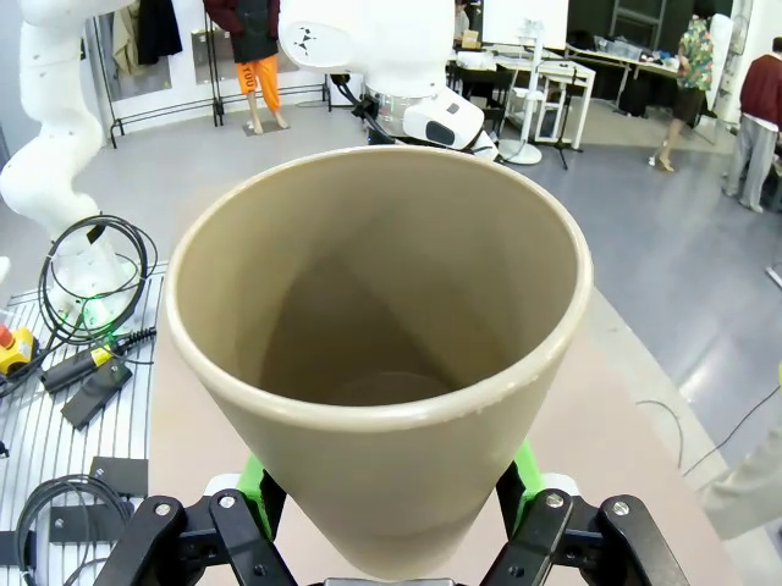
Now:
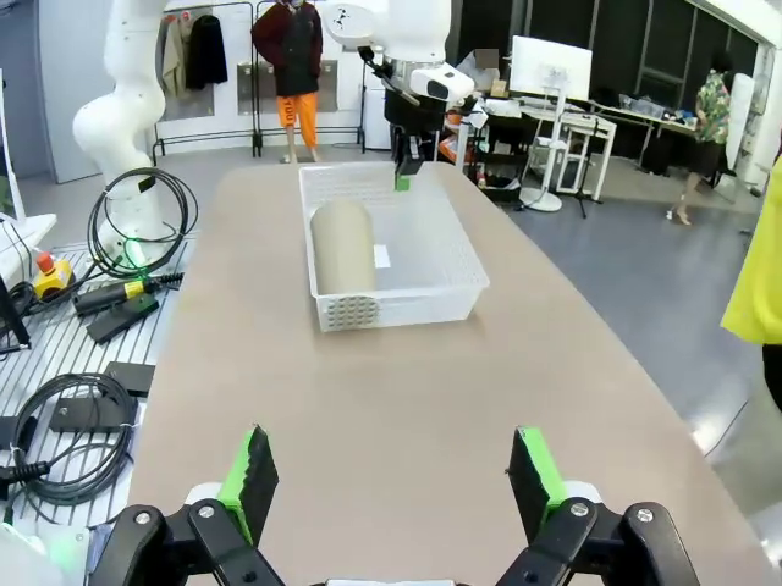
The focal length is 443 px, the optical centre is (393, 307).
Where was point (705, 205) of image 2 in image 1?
[686, 148]
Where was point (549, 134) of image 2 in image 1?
[526, 85]
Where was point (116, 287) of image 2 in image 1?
[83, 356]
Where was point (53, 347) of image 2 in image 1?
[30, 437]
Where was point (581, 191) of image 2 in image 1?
[560, 140]
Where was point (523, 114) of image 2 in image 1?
[498, 65]
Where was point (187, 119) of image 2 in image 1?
[144, 95]
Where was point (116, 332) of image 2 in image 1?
[93, 413]
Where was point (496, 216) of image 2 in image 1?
hidden
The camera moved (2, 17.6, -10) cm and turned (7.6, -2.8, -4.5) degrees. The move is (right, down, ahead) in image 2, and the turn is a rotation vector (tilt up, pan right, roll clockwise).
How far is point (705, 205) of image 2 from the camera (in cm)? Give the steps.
Same point in image 1: (686, 148)
Lens distortion: too large to triangulate
Depth by eye ≈ 397.7 cm
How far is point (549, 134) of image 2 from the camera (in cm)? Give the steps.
Same point in image 1: (526, 85)
Lens distortion: too large to triangulate
Depth by eye ≈ 326.6 cm
